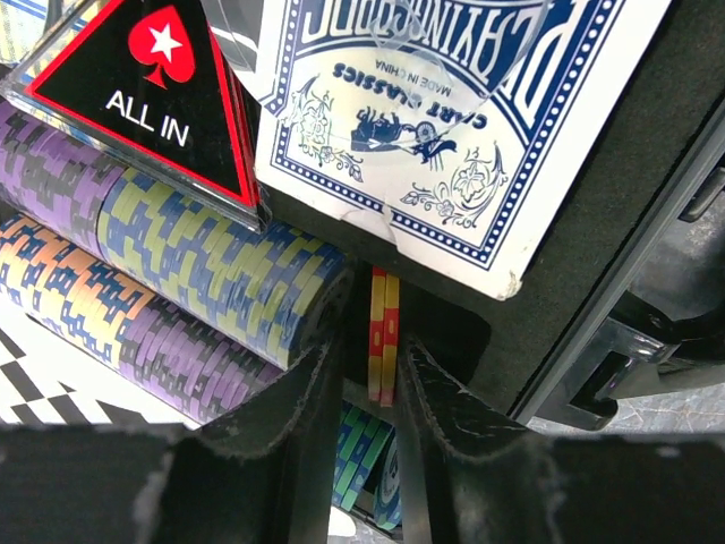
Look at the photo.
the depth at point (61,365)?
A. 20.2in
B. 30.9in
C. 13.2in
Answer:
C. 13.2in
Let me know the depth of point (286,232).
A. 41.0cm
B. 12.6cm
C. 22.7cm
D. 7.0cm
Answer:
B. 12.6cm
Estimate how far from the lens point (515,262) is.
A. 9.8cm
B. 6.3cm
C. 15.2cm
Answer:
A. 9.8cm
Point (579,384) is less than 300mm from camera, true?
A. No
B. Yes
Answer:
B. Yes
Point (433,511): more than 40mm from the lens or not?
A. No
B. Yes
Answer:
B. Yes
